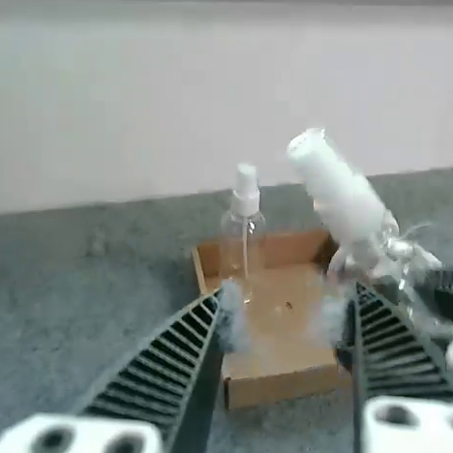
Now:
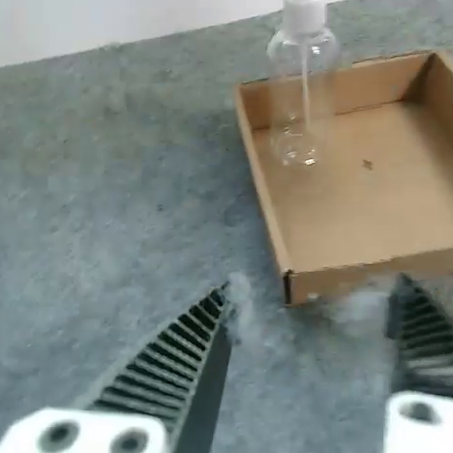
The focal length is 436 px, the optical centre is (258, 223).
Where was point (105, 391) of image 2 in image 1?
on the gripper
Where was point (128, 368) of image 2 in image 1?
on the gripper
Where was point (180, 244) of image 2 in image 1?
hidden
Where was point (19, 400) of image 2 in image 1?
out of view
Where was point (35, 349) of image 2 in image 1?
hidden
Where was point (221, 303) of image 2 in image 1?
on the gripper
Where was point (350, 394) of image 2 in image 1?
out of view
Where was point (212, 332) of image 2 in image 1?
on the gripper
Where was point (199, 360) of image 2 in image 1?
on the gripper
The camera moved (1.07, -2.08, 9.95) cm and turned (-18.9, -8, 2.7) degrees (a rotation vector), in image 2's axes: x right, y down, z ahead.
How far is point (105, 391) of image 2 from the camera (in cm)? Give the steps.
In image 1: it moves with the camera, so can't triangulate
Depth by eye ≈ 8.7 cm
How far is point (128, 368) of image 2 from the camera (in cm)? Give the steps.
In image 1: it moves with the camera, so can't triangulate
Depth by eye ≈ 9.4 cm
